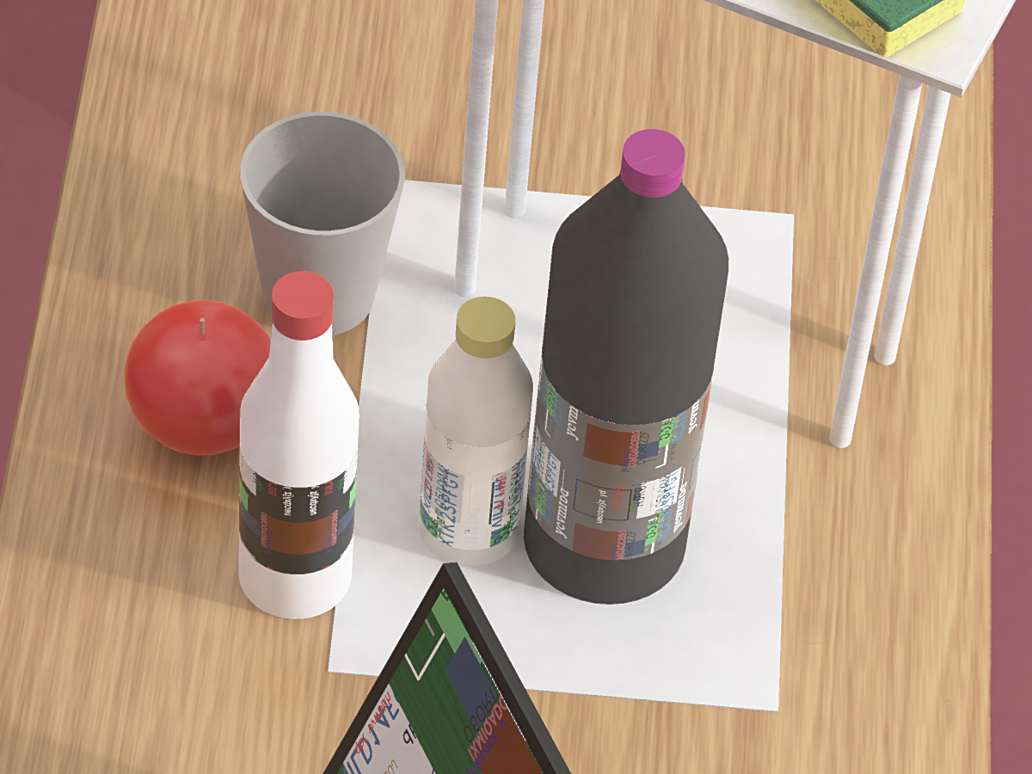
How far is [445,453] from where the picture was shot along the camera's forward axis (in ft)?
6.937

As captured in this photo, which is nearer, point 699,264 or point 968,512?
point 699,264

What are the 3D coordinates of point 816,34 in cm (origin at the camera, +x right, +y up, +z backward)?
(14.8, 17.4, -201.9)

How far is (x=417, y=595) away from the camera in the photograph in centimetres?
216.9

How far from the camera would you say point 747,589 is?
2.184m

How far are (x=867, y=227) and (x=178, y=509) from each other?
443 millimetres

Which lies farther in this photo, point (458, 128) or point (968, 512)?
point (458, 128)

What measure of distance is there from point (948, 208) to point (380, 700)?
0.547 metres

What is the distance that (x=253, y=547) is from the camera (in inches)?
83.48

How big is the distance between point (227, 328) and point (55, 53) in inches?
46.14

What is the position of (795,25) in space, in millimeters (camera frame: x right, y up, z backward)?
(138, 179, -2021)

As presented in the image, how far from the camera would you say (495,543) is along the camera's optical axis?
7.126 feet

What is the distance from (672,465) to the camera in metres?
2.091

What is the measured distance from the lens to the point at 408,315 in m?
2.289

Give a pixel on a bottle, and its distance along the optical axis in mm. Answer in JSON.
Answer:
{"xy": [297, 461], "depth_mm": 2048}

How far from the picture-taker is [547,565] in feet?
7.114

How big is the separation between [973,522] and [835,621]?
0.345 feet

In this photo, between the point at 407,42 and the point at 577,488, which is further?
the point at 407,42
